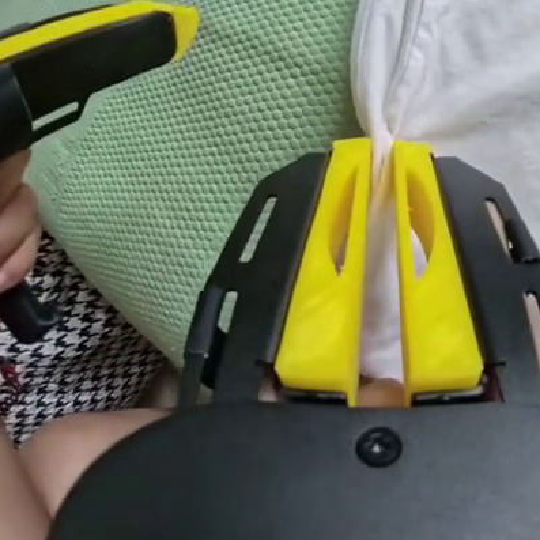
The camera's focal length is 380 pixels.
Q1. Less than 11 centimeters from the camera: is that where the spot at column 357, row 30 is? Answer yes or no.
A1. No.

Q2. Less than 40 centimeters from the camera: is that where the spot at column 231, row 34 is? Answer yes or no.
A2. Yes.

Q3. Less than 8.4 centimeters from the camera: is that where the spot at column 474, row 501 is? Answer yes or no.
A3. Yes.

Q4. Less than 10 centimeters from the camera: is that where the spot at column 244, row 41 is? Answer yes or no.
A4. No.

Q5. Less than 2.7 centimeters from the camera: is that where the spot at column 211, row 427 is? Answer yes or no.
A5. No.

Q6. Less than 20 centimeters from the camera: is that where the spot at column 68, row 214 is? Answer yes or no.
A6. No.

